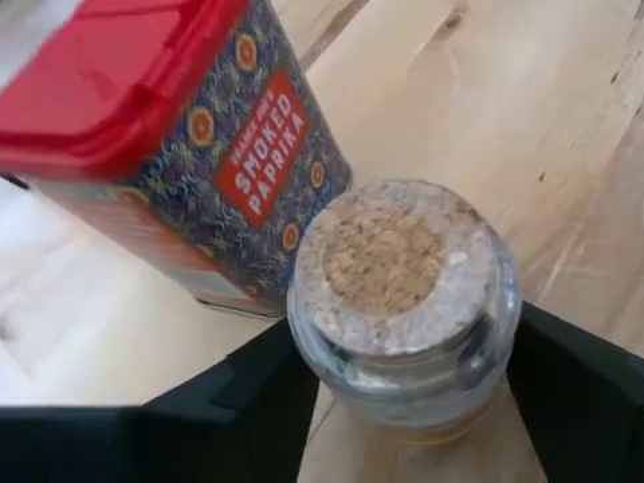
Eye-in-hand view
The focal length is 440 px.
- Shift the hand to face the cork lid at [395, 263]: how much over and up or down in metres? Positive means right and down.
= (-0.005, -0.028)
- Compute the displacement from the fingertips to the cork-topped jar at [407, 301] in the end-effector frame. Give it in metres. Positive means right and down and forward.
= (-0.004, -0.024, -0.035)
